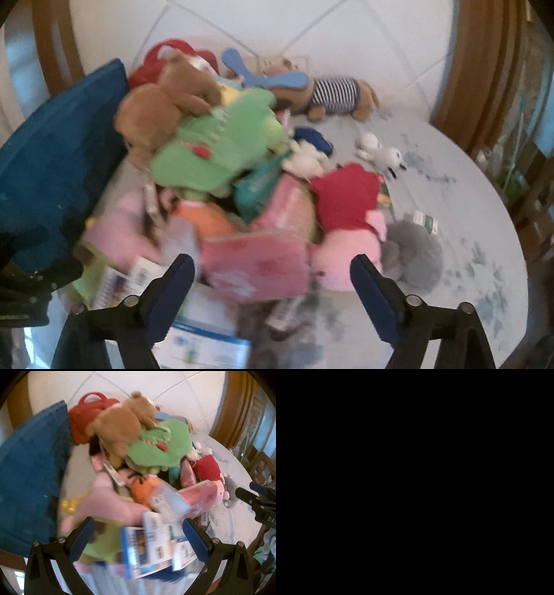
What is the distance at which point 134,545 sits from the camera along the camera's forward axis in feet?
0.555

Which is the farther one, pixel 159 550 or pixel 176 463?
pixel 176 463

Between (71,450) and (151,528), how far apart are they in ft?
1.907

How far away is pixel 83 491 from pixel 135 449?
0.795 ft

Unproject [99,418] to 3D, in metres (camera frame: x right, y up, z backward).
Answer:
(-0.093, 0.165, -0.203)

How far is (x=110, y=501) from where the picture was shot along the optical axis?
21.8 centimetres

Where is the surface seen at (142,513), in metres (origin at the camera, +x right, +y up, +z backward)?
(0.009, -0.055, -0.226)

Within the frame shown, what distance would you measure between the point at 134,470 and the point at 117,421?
14.4 centimetres

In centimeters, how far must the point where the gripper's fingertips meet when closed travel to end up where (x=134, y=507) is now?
10.4

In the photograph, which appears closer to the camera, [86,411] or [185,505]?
[185,505]

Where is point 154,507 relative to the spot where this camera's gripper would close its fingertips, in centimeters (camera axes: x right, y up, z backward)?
(3.9, -1.2, -11.0)

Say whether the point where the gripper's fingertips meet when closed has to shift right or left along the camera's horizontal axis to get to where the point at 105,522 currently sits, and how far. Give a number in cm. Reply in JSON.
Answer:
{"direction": "left", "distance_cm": 6.0}

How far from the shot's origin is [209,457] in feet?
1.043

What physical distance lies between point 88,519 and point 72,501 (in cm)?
25.8

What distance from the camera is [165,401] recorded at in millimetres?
531

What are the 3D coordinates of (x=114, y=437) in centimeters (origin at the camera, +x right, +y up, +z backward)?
(-5.4, 11.3, -21.6)

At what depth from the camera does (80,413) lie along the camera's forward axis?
37.2 centimetres

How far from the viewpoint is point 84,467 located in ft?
1.375

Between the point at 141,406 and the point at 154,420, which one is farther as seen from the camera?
the point at 154,420

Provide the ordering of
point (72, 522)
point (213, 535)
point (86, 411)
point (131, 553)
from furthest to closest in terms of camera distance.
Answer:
point (86, 411), point (213, 535), point (72, 522), point (131, 553)

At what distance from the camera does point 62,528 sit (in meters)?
0.220

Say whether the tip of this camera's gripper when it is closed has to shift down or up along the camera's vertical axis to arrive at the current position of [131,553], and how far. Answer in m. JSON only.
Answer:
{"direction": "down", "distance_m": 0.079}

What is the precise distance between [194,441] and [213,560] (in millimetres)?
752

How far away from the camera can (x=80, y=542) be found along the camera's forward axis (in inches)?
2.89

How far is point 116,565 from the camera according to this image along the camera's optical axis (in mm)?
148

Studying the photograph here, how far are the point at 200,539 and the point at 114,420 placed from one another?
25.9 centimetres

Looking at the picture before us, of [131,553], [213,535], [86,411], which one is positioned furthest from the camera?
[86,411]
